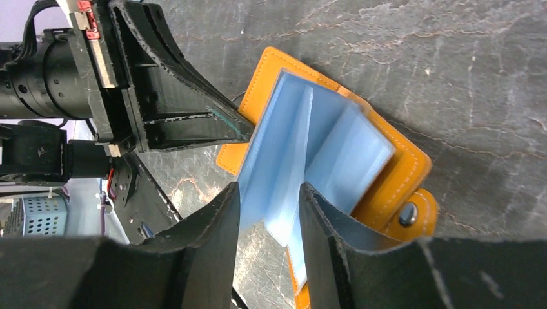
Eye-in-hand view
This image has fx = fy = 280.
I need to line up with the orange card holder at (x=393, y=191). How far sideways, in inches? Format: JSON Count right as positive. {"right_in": 2}
